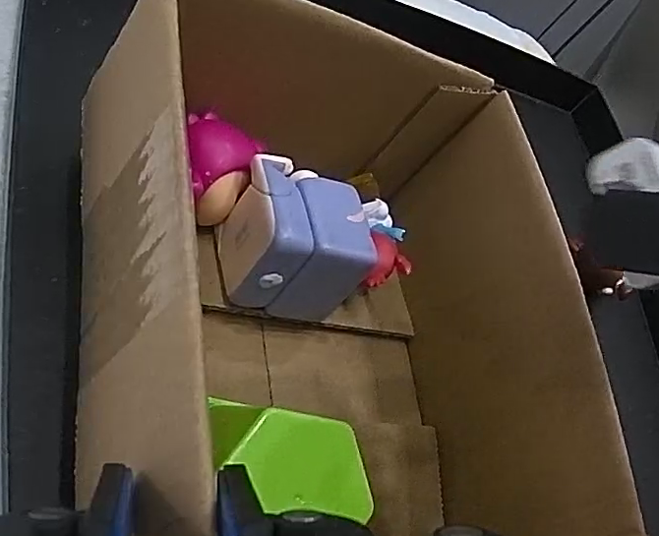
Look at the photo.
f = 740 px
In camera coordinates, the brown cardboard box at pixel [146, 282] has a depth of 0.17 m.
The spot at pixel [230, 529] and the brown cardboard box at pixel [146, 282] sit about 0.08 m from each other.
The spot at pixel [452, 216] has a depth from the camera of 0.32 m.
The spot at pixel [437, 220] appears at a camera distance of 0.32 m.
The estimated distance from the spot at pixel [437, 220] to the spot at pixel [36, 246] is 0.17 m.
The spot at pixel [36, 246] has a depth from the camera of 0.26 m.
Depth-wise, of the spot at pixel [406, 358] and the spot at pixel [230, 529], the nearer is the spot at pixel [230, 529].
